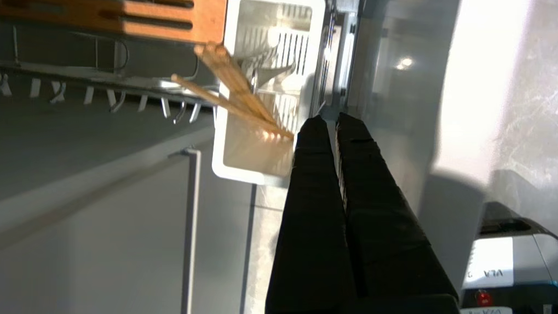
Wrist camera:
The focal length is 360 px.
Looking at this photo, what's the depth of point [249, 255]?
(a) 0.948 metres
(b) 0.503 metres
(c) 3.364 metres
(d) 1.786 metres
a
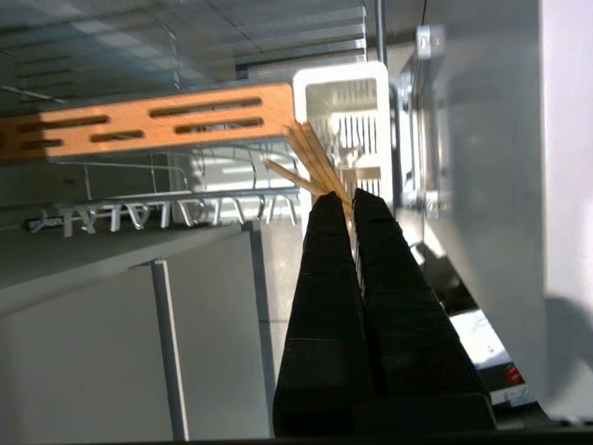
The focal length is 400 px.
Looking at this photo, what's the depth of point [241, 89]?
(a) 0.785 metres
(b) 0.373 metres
b
